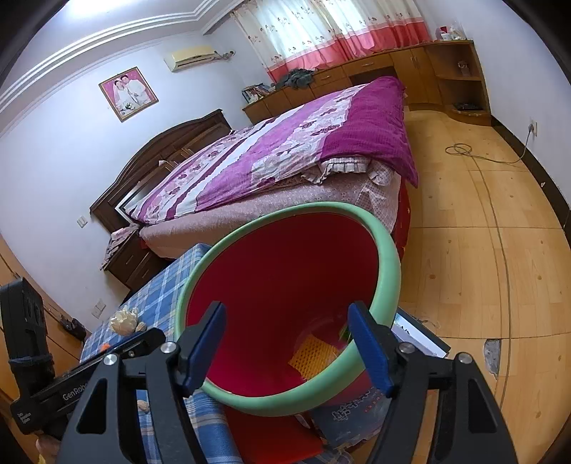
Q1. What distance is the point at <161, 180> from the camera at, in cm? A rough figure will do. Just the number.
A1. 195

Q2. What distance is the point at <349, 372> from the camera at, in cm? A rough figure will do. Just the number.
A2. 12

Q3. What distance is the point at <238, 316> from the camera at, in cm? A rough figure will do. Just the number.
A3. 31

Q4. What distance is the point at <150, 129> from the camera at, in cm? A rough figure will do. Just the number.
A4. 187

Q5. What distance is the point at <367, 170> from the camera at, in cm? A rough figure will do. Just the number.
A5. 47

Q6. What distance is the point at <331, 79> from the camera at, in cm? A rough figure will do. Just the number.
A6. 211

